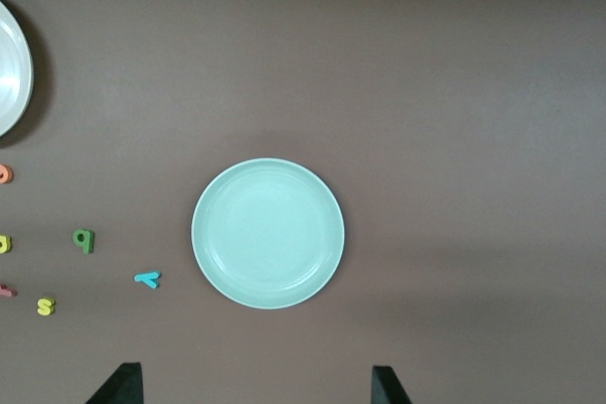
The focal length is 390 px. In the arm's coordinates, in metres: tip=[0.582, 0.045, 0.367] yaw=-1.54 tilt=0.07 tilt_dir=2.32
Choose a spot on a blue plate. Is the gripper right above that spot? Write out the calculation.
Blue plate: at (267, 221)
Where the gripper would land: (289, 233)
Error right in the picture ≈ -0.030 m
Error up in the picture ≈ 0.016 m
Picture right, in the arm's axes = (cos(yaw), sin(yaw)) = (cos(-1.54), sin(-1.54)) = (0.031, -1.000)
Picture up, in the arm's axes = (-sin(yaw), cos(yaw)) = (1.000, 0.031)
Move = error right × picture right + error up × picture up = -0.030 × (0.031, -1.000) + 0.016 × (1.000, 0.031) = (0.015, 0.030) m
Target = tip + move = (0.582, 0.045) + (0.015, 0.030) = (0.597, 0.075) m
Distance to move = √(0.015² + 0.030²) = 0.034 m
Lined up (within 0.02 m)? 0.034 ≥ 0.02, so no
